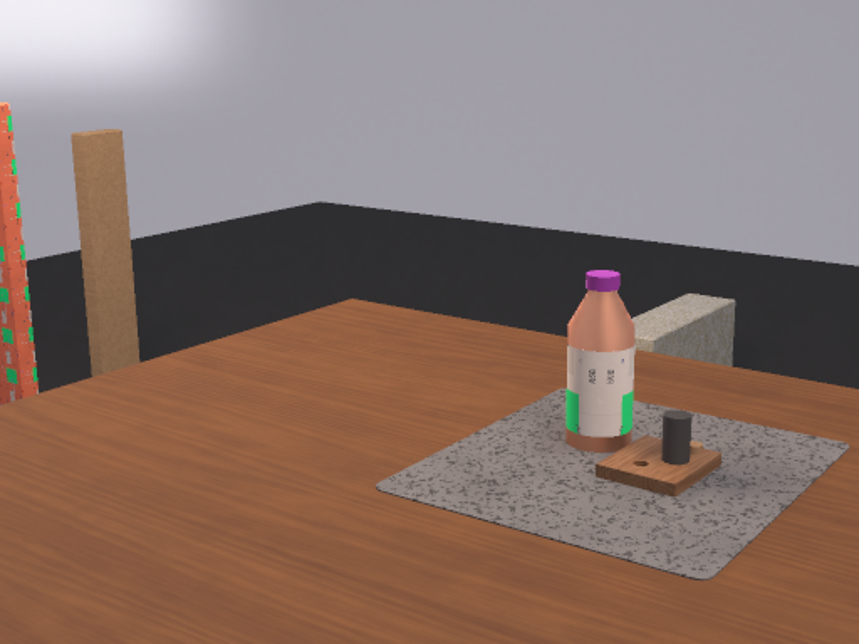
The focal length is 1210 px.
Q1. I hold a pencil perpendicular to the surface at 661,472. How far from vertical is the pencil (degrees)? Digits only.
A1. 3

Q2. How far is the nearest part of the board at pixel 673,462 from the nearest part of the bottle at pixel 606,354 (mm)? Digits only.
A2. 12

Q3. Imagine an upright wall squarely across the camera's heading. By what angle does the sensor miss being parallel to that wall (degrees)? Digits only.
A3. 15

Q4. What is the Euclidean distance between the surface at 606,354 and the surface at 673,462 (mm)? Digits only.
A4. 111

